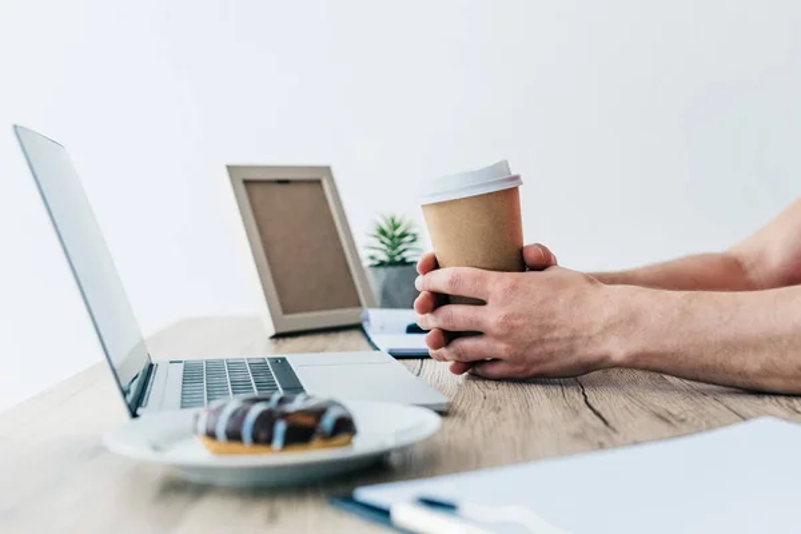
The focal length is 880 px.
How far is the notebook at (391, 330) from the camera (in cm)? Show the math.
Opposite edges: (364, 332), (426, 332)
Real size ≈ 10.8 cm
Size in pixels = 426 - 364 = 62 px
Depth = focal length × real size / size in pixels = 880 × 10.8 / 62 = 153.3 cm
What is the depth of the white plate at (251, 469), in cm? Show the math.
Opposite edges: (105, 446), (438, 429)
Real size ≈ 21.5 cm
Size in pixels = √((438 - 105)² + (446 - 429)²) = 333 px
Depth = focal length × real size / size in pixels = 880 × 21.5 / 333 = 56.8 cm
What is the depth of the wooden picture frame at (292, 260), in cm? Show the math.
Opposite edges: (279, 165), (326, 329)
Real size ≈ 34.2 cm
Size in pixels = √((326 - 279)² + (329 - 165)²) = 171 px
Depth = focal length × real size / size in pixels = 880 × 34.2 / 171 = 176.0 cm
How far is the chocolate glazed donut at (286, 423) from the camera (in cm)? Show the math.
Opposite edges: (195, 431), (353, 416)
Real size ≈ 9.7 cm
Size in pixels = √((353 - 195)² + (431 - 416)²) = 159 px
Depth = focal length × real size / size in pixels = 880 × 9.7 / 159 = 53.7 cm
